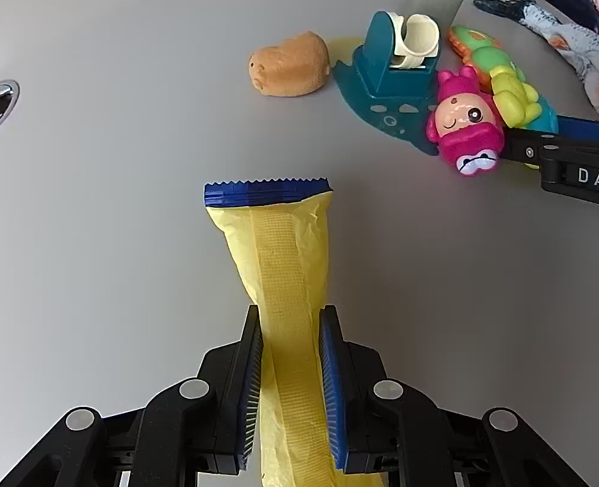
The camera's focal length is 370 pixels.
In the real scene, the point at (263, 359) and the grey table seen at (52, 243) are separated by 13 cm, point to point.
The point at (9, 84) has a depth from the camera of 20 cm.
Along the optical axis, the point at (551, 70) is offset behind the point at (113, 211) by 9 cm.
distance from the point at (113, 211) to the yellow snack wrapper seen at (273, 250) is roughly 10 cm
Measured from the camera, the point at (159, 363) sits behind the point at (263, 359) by 3 cm.
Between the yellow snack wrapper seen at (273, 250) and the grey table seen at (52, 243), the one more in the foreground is the yellow snack wrapper.
